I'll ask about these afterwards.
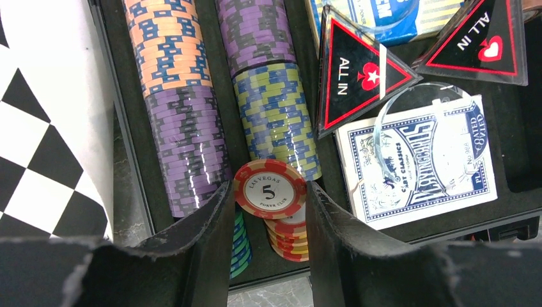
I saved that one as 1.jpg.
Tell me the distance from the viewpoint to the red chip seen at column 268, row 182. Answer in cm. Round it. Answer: Maybe 15 cm.
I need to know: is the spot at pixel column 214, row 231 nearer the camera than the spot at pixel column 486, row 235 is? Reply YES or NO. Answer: YES
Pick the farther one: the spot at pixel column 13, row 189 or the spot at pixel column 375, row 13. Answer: Probably the spot at pixel column 13, row 189.
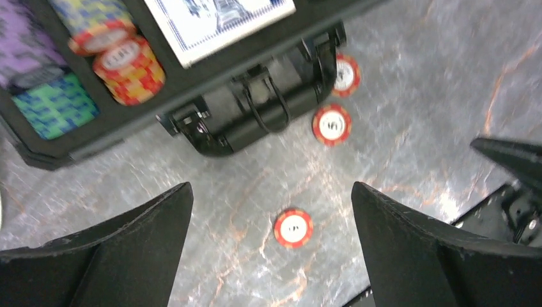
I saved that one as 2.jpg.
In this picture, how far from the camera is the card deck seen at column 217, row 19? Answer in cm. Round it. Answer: Looks like 18 cm.
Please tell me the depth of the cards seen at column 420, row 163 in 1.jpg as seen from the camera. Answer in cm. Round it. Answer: 16 cm, roughly.
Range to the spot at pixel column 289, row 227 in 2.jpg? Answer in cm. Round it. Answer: I'd say 27 cm.
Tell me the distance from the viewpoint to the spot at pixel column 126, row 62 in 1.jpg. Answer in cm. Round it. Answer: Depth: 16 cm.
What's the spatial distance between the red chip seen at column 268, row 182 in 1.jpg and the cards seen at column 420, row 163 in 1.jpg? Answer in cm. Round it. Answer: roughly 9 cm
